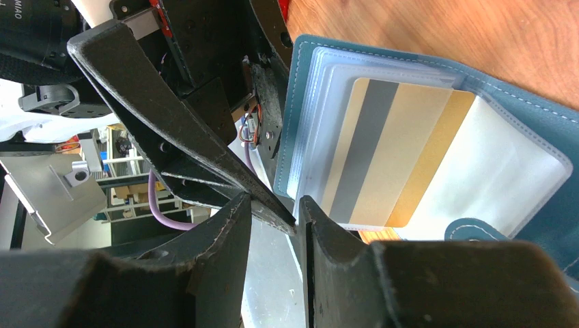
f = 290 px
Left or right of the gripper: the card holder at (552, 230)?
Right.

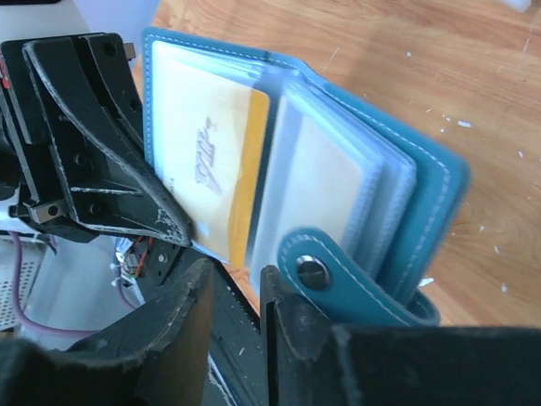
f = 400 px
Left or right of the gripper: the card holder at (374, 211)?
Right.

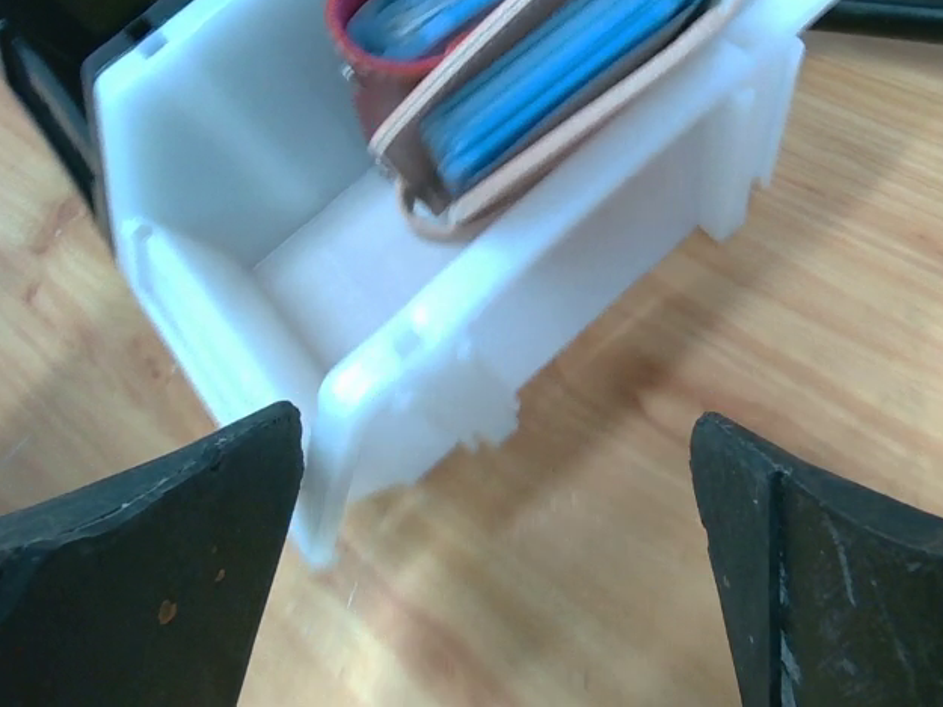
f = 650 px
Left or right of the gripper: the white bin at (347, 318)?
Left.

